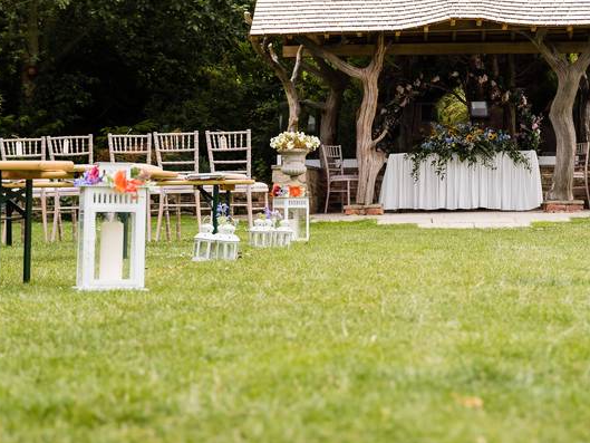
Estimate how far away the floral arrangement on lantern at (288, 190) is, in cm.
1029.7
